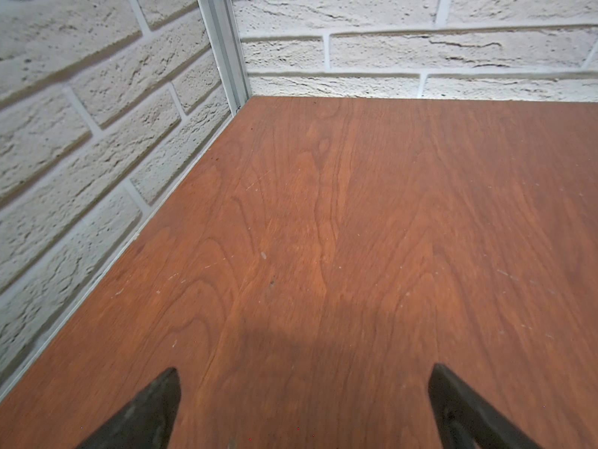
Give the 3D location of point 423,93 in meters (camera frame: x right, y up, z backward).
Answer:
(0.188, 0.184, -0.376)

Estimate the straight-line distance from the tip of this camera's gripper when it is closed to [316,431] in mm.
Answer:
64

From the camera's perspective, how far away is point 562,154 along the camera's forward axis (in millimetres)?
247

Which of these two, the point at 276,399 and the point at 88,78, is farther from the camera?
the point at 88,78

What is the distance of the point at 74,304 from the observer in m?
0.251

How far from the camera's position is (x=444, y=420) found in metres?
0.081

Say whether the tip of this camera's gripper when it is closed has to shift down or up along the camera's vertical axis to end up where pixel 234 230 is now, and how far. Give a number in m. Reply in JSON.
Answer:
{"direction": "up", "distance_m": 0.047}

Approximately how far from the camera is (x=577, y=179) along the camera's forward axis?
0.222 meters

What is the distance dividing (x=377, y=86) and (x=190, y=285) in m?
0.371

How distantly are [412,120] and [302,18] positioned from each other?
21.0 centimetres

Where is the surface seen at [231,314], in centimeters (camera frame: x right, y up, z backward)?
(-4.9, -6.1, -18.3)

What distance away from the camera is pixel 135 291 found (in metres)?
0.209

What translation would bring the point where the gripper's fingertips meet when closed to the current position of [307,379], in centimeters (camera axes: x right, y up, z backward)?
(0.2, -3.5, -5.5)

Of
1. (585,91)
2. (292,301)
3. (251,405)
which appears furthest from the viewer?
(585,91)

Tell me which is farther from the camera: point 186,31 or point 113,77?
point 186,31

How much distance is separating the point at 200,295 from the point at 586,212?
31.8 cm

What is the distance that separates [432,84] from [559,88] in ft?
0.506

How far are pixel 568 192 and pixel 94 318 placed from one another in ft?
1.338

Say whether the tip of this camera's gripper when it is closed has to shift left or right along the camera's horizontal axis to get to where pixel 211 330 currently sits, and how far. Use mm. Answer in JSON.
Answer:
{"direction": "left", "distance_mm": 64}

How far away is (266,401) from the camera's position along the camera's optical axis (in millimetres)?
144

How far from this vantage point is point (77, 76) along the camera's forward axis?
22.0 cm

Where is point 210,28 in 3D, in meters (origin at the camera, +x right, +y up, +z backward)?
(-0.119, 0.247, -0.348)

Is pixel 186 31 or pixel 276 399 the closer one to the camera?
pixel 276 399

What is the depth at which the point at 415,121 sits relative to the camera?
31.7cm

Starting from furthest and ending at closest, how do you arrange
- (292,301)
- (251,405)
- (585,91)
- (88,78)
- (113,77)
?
(585,91), (113,77), (88,78), (292,301), (251,405)

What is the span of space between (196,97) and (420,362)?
0.381m

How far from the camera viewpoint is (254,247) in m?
0.220
